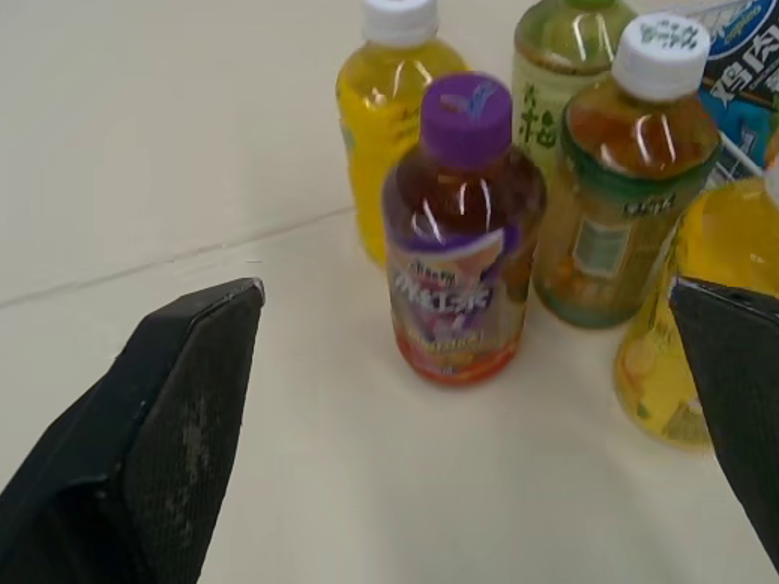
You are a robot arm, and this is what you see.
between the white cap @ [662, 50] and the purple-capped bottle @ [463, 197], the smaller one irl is the white cap.
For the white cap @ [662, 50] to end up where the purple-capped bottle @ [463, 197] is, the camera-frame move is 2.6 inches left, 1.9 inches down and 0.1 inches forward.
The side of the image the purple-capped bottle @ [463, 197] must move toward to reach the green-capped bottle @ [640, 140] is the right.
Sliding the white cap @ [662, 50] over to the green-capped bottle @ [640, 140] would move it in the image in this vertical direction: down.
